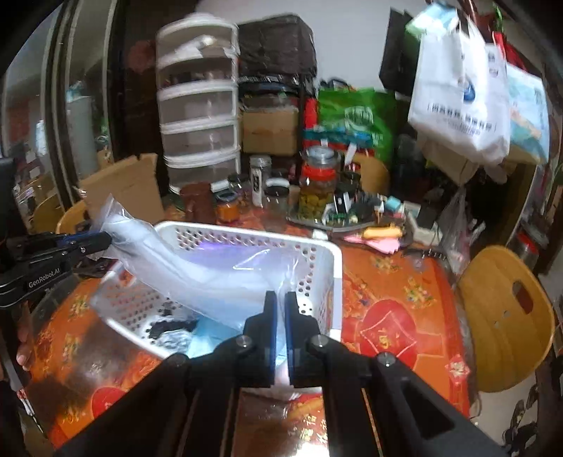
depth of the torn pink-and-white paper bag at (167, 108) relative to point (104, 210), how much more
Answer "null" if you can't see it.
null
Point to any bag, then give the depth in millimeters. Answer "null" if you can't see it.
(197, 267), 159 millimeters
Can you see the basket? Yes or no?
yes
